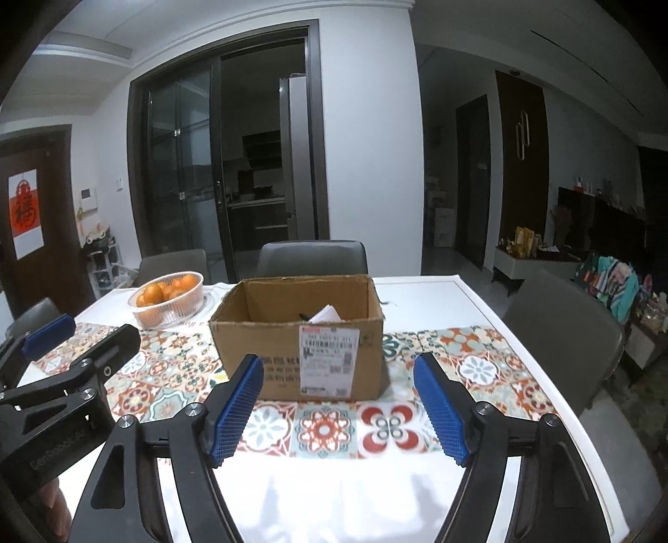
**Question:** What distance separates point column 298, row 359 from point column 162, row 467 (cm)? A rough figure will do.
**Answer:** 27

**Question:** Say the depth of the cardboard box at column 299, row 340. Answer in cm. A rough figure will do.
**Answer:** 32

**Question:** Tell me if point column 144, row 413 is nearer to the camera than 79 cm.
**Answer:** yes

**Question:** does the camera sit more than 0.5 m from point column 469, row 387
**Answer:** no

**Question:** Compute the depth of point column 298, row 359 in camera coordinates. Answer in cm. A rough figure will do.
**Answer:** 33

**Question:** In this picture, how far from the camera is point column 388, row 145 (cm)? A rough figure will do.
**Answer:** 133

